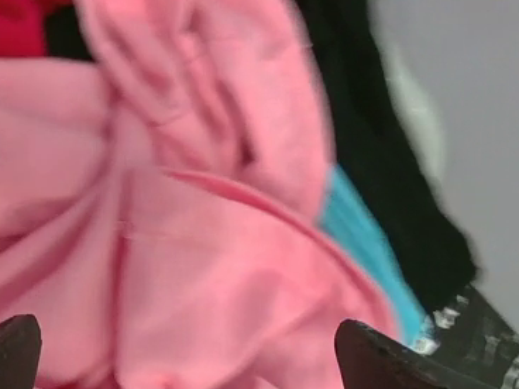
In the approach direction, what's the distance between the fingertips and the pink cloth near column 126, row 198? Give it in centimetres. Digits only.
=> 6.2
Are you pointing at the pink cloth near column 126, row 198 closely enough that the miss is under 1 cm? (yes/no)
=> No.
